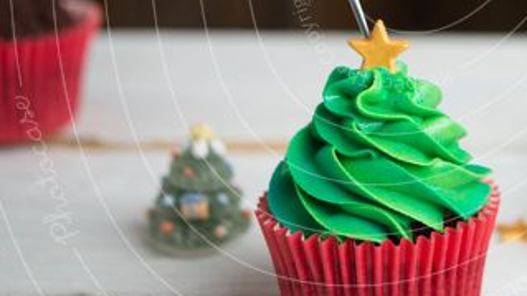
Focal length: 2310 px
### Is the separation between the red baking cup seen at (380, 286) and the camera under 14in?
no

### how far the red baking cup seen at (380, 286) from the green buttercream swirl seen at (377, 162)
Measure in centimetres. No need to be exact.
4cm

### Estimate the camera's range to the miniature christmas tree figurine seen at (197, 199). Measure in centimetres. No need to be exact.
73cm

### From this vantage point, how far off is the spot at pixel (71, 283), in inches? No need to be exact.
28in

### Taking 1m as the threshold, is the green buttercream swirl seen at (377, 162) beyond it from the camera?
no

